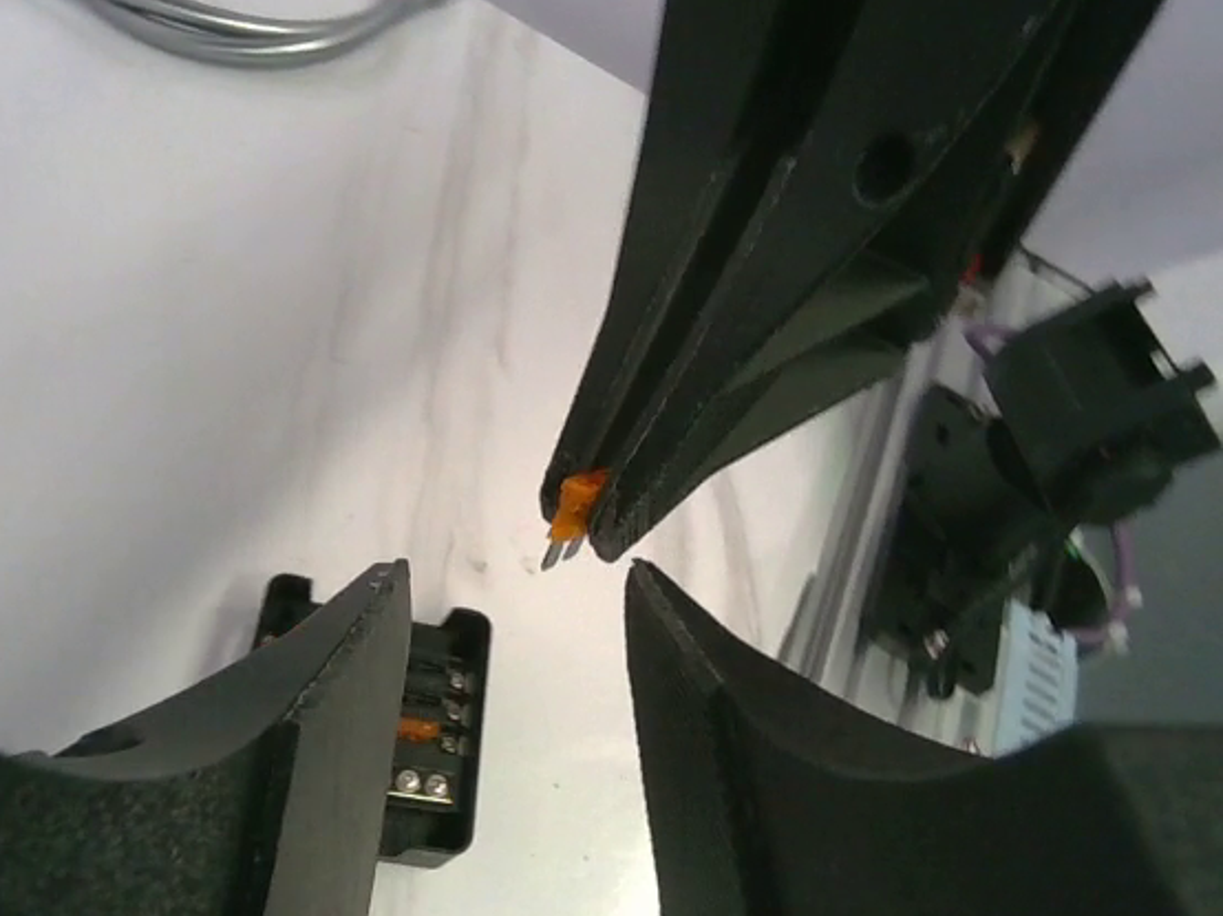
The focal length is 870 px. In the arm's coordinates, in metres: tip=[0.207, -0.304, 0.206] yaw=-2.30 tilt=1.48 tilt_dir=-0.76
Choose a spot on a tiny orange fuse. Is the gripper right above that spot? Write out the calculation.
Tiny orange fuse: at (577, 488)
Going straight down, the gripper lands at: (325, 818)
Offset right in the picture ≈ 0.016 m
Offset up in the picture ≈ 0.015 m
Picture right, in the arm's axes = (cos(yaw), sin(yaw)) = (cos(-2.30), sin(-2.30)) = (-0.666, -0.746)
Picture up, in the arm's axes = (-sin(yaw), cos(yaw)) = (0.746, -0.666)
Move = offset right * picture right + offset up * picture up = 0.016 * (-0.666, -0.746) + 0.015 * (0.746, -0.666) = (0.001, -0.022) m
Goal = tip + move = (0.207, -0.304) + (0.001, -0.022) = (0.208, -0.326) m
Distance to move = sqrt(0.001^2 + (-0.022)^2) = 0.022 m
Lined up (within 0.02 m)? 0.022 >= 0.02, so no
